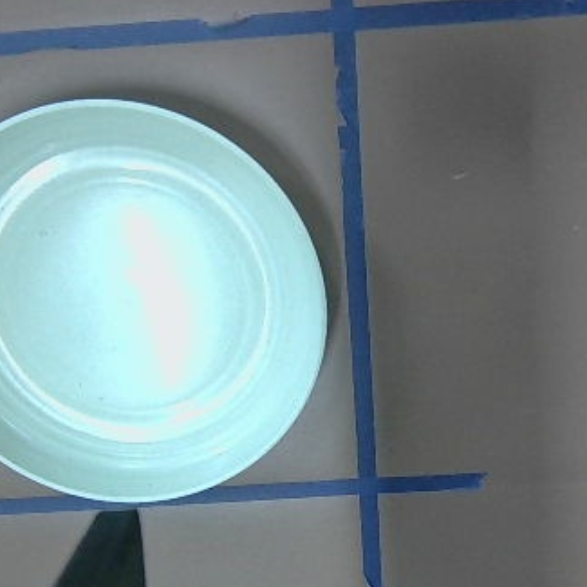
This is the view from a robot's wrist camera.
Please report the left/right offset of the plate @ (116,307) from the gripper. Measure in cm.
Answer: left by 12.4 cm
